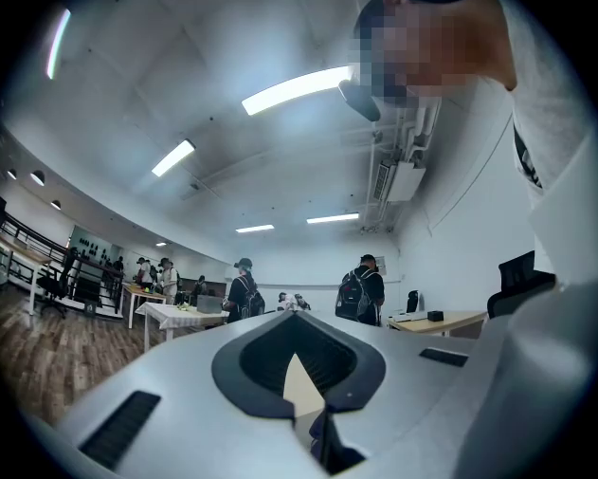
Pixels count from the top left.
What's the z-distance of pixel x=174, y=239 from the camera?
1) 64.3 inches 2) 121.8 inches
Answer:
2
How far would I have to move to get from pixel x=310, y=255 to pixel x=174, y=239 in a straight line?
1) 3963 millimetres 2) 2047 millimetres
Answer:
1
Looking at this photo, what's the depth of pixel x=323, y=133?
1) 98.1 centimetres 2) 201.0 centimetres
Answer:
2
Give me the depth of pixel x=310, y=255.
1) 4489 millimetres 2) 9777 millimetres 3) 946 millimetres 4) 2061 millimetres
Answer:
1
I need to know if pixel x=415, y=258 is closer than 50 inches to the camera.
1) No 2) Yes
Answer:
1
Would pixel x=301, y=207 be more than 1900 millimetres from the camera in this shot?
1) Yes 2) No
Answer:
1
